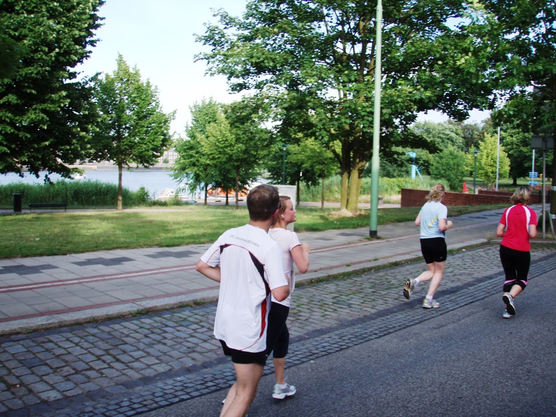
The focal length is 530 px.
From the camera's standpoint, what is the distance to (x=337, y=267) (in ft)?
32.7

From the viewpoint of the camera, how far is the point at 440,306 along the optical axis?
733 cm

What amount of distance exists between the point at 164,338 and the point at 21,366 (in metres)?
1.45

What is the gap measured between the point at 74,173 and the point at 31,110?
455 cm

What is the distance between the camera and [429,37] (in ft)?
62.2

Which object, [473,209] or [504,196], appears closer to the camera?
[473,209]

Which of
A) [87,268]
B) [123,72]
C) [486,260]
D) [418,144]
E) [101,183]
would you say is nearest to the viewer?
[87,268]

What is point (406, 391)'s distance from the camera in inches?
170

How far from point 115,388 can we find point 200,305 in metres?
2.86

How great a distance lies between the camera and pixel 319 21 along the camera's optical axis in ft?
64.2

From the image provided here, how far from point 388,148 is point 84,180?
24.7 metres

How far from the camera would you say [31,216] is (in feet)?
68.7

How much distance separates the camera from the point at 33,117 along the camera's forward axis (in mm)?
19901

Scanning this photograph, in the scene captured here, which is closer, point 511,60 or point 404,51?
point 511,60

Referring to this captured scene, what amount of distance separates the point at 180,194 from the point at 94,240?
39924 mm

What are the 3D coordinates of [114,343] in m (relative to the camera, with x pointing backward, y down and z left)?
(-5.45, 1.40, 1.70)

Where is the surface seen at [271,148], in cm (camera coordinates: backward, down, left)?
(-2377, -270, 30)

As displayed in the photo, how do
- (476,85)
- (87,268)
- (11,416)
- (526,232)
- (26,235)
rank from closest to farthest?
(11,416) < (526,232) < (87,268) < (26,235) < (476,85)

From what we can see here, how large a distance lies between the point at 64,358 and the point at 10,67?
3.03m

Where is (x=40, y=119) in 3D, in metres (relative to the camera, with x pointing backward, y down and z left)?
(-20.04, -3.39, 9.07)

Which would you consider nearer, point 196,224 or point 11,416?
point 11,416

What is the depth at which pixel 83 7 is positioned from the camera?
840 inches

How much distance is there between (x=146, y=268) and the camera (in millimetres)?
9397
